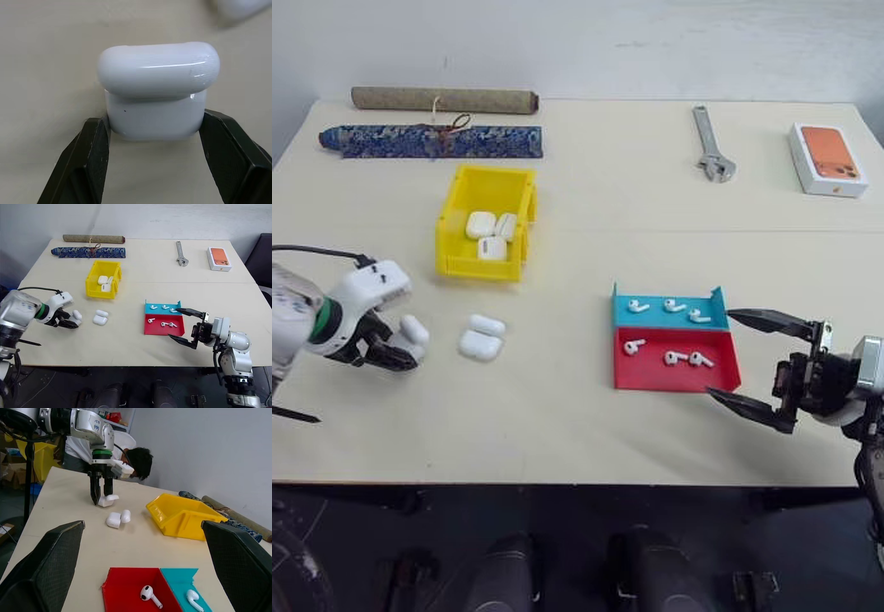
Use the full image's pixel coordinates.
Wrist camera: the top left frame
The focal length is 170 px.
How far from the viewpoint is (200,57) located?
0.065 metres

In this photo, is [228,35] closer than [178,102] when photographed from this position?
No

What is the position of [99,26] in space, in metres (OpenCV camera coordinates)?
(-0.022, -0.048, 0.104)

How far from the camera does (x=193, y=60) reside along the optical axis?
0.065 meters

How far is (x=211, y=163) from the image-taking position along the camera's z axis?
0.079m

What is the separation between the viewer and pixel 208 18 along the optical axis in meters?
0.100

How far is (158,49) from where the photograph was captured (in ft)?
0.223

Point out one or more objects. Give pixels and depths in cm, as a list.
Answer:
- case (157, 91): 6.8 cm

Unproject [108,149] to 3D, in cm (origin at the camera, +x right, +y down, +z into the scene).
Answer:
(-1.3, 2.3, 8.6)

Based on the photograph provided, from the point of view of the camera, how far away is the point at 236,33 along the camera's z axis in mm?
101

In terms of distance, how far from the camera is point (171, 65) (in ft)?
0.211

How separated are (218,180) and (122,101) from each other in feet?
0.182

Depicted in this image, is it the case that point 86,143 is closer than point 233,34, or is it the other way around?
point 86,143

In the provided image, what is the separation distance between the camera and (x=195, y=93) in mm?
72

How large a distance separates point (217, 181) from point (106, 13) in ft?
0.359

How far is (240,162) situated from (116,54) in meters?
0.062

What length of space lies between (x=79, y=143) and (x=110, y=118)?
0.081 feet

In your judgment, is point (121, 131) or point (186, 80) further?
point (121, 131)
